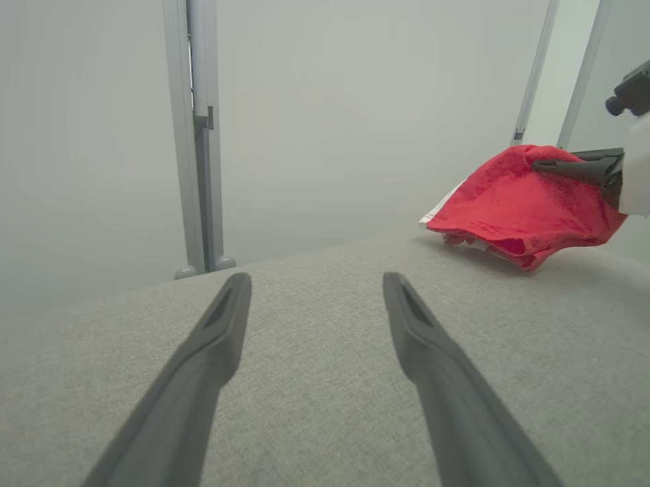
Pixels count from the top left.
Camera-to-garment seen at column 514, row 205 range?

14.3 in.

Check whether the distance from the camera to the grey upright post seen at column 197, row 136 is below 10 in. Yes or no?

No.

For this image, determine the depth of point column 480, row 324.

9.5 in.

